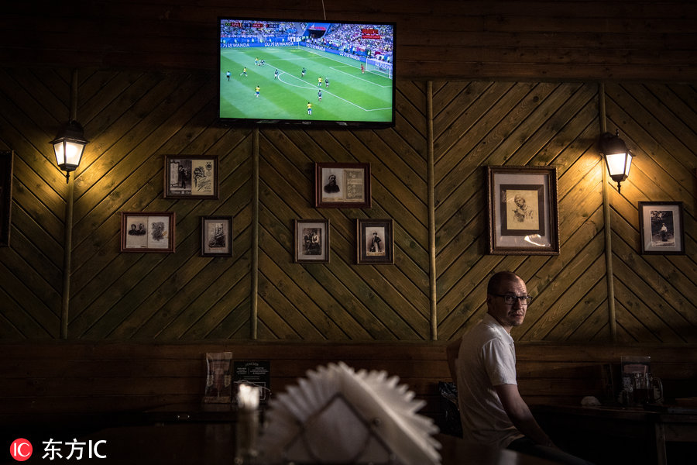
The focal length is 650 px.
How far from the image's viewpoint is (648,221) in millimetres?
5145

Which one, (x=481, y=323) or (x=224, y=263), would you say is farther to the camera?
(x=224, y=263)

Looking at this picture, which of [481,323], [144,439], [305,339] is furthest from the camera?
[305,339]

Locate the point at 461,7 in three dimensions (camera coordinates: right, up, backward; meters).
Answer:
(0.93, 1.84, -5.33)

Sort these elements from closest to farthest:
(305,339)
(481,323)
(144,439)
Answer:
(144,439) < (481,323) < (305,339)

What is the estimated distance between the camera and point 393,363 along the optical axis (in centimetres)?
483

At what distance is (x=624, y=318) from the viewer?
16.5ft

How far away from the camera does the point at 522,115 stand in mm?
5258

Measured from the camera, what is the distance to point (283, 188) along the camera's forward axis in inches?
198

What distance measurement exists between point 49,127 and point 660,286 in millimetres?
4878

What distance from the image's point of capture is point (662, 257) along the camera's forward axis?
5121mm

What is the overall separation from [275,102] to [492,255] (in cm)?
204

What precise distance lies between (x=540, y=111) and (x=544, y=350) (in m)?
1.90

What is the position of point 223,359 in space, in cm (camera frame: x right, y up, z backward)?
(-89, -90, -463)

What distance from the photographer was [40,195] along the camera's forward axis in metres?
4.90

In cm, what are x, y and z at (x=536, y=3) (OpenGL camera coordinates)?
(155, 188, -538)

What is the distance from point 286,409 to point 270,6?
4.45 metres

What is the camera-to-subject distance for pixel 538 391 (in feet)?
15.9

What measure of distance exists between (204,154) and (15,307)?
1.77 meters

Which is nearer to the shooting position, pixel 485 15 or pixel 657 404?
pixel 657 404

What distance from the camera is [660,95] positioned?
17.5 feet

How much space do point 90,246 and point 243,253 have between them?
3.71 ft

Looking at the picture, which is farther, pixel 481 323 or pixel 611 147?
pixel 611 147
